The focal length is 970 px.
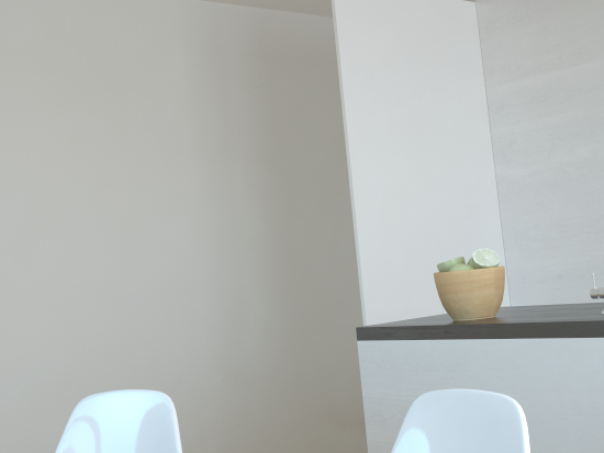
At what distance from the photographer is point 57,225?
4781mm

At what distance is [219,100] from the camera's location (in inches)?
214

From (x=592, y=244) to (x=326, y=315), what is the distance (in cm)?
189

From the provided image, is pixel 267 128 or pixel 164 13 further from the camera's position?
pixel 267 128

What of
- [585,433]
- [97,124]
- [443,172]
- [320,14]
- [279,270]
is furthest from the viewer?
[320,14]

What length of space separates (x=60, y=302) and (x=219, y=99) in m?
1.45

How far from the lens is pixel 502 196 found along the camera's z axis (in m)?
4.76

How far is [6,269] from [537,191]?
8.28 feet

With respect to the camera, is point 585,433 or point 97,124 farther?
point 97,124

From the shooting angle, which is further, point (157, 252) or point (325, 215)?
point (325, 215)

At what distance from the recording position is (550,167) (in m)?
4.53

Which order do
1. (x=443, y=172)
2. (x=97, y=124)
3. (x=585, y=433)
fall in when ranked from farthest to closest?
(x=97, y=124) > (x=443, y=172) > (x=585, y=433)

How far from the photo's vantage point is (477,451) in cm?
167

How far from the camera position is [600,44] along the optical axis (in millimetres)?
4280

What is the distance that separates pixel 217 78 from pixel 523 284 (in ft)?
6.73

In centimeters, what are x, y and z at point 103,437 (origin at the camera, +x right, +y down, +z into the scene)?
(-45, 48, 229)

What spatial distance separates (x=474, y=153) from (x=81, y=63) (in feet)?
6.66

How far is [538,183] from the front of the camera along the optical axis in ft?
15.0

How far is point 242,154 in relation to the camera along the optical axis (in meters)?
5.51

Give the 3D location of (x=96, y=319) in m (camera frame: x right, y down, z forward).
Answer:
(-1.01, 0.45, 4.87)

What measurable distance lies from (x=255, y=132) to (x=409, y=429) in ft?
12.9

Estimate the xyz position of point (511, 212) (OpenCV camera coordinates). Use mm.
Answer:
(1024, -70, 4726)

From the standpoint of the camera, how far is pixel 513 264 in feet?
15.5
